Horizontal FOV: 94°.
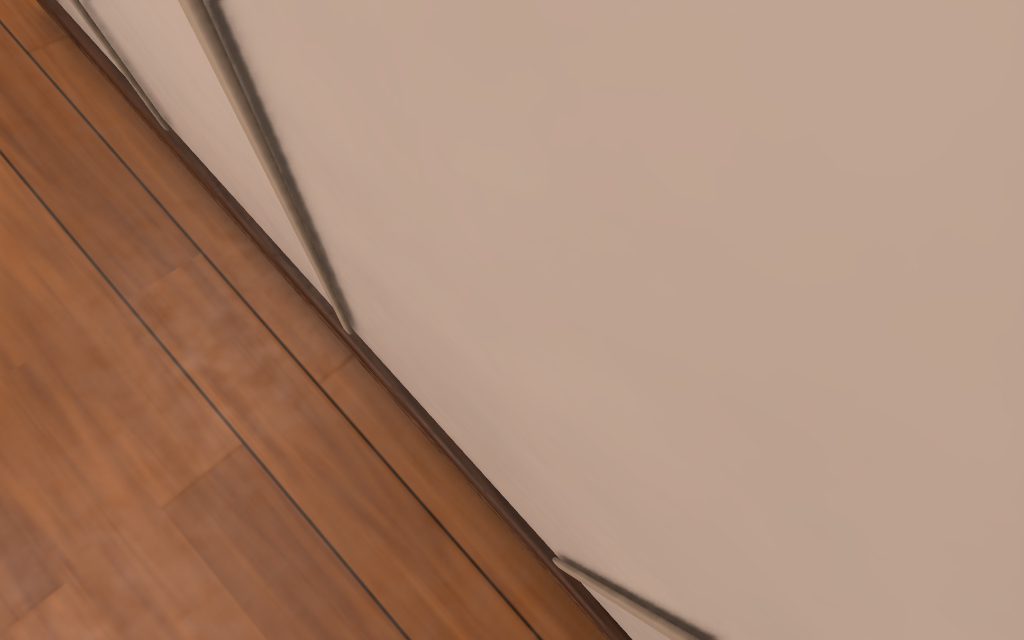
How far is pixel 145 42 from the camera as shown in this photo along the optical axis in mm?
418

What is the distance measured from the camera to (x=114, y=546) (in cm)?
64.7

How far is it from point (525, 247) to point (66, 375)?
2.840ft

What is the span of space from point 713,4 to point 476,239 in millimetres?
115

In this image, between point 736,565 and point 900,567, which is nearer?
point 900,567

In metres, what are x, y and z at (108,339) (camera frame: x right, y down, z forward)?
(-0.614, 0.030, 0.726)

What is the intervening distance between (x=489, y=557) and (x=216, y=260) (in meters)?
0.652

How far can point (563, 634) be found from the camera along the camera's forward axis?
2.339 feet

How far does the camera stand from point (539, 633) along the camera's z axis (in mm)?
708

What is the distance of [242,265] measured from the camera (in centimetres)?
79.8

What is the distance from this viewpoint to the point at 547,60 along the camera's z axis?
0.093 metres

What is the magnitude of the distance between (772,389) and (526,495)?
0.429m

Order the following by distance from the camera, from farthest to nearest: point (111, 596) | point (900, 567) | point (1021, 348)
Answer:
point (111, 596) → point (900, 567) → point (1021, 348)

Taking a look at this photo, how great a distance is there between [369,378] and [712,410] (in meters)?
0.712

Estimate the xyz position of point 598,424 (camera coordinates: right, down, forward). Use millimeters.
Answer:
(37, 45, 203)

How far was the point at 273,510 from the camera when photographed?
2.279 feet

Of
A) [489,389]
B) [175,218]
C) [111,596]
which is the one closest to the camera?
[489,389]

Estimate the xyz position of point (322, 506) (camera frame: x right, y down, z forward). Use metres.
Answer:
(-0.281, 0.277, 0.708)

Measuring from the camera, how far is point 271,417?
733 mm

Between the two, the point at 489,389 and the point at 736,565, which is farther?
the point at 489,389

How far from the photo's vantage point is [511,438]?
1.186 feet

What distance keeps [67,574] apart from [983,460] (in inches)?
36.12

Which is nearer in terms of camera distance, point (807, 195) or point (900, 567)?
point (807, 195)
